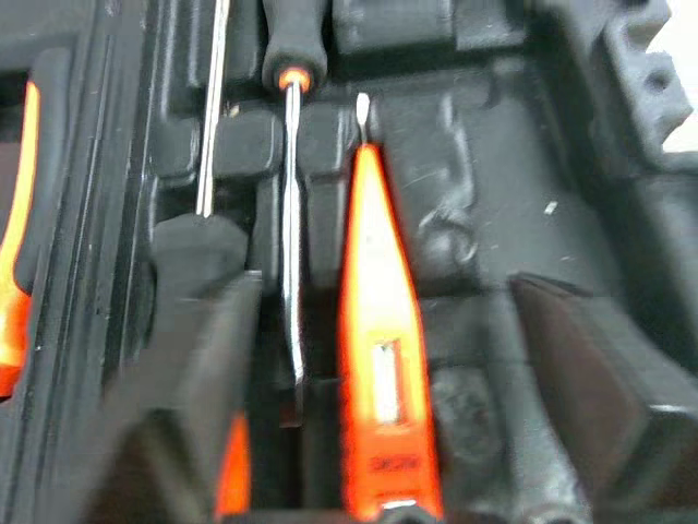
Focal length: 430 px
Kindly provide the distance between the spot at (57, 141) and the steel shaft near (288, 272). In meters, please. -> 0.073 m.
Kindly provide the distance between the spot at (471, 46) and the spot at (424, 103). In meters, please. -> 0.032 m.
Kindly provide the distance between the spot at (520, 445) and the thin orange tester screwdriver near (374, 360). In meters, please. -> 0.038 m.
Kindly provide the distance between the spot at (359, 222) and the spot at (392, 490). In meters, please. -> 0.055 m.
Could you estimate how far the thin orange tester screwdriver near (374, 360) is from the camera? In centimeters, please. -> 8.6 cm.
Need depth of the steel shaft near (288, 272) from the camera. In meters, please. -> 0.102 m.
